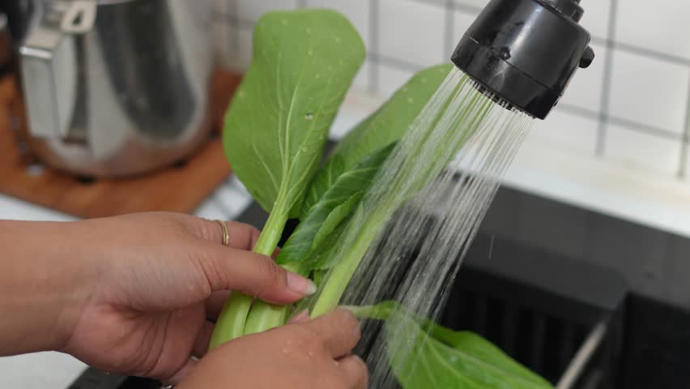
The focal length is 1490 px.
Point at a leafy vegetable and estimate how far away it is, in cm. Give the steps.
Pixel: (287, 119)
Opposite edges: (223, 340), (316, 10)
Apparent size = √((316 - 223)² + (340 - 10)²) = 343 px
Physical size ≈ 18.0 cm
Distance = focal length × physical size / apparent size = 1490 × 18.0 / 343 = 78.2 cm
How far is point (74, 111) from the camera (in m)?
0.921
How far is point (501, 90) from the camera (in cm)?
62.9
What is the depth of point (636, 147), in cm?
90.2
